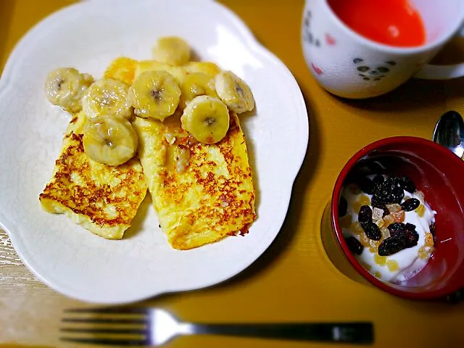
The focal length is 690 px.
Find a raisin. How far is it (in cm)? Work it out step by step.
Position in the image: (387, 193)
Edges: (372, 201), (399, 187)
Apparent span = √((399 − 372)² + (201 − 187)²) = 30 px
True span ≈ 1.8 cm
Depth = focal length × true span / apparent span = 690 × 1.8 / 30 = 41.4 cm
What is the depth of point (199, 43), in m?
0.430
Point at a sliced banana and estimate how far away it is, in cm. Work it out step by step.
Position in the image: (109, 140)
Edges: (83, 132), (136, 148)
Apparent span = √((136 − 83)² + (148 − 132)²) = 55 px
True span ≈ 3.1 cm
Depth = focal length × true span / apparent span = 690 × 3.1 / 55 = 38.9 cm
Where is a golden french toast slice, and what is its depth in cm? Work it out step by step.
Position in the image: (197, 181)
Edges: (155, 120), (232, 233)
Apparent span = √((232 − 155)² + (233 − 120)²) = 137 px
True span ≈ 7.9 cm
Depth = focal length × true span / apparent span = 690 × 7.9 / 137 = 39.8 cm
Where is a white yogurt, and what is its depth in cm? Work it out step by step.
Position in the image: (402, 256)
Edges: (343, 190), (422, 268)
Apparent span = √((422 − 343)² + (268 − 190)²) = 111 px
True span ≈ 6.3 cm
Depth = focal length × true span / apparent span = 690 × 6.3 / 111 = 39.2 cm
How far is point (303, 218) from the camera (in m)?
0.411
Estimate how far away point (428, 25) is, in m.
0.383
